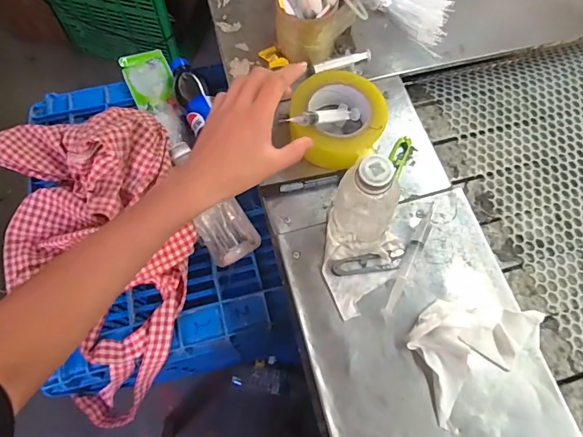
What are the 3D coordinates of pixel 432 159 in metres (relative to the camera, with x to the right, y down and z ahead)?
(0.189, -0.081, 0.551)

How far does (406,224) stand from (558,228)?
0.722 ft

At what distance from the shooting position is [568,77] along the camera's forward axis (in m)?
0.650

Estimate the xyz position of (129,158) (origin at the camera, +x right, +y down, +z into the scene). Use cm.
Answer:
(-20.9, -7.9, 53.1)

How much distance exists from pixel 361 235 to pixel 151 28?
1.170m

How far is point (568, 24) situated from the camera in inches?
25.41

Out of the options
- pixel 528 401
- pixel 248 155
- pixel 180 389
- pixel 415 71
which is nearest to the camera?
pixel 248 155

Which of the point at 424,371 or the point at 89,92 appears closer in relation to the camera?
the point at 424,371

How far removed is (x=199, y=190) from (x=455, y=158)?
0.390 meters

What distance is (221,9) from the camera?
61.8 centimetres

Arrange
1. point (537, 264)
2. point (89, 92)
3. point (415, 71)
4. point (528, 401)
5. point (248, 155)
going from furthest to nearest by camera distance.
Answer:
point (89, 92)
point (415, 71)
point (537, 264)
point (528, 401)
point (248, 155)

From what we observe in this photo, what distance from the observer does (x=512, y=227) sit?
1.835 feet

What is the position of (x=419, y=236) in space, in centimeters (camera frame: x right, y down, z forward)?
(15.3, 2.0, 50.2)

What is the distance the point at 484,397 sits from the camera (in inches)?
17.97

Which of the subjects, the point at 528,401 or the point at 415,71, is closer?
the point at 528,401

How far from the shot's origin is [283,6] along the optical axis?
50.2 centimetres

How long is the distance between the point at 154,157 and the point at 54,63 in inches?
50.10

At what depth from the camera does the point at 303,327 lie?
0.470m

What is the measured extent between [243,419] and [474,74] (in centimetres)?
95.6

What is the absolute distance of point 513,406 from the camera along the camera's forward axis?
0.452 metres

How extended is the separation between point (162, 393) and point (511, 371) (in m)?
0.965

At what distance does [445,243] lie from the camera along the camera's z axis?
20.06 inches

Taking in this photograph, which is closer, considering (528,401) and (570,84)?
(528,401)
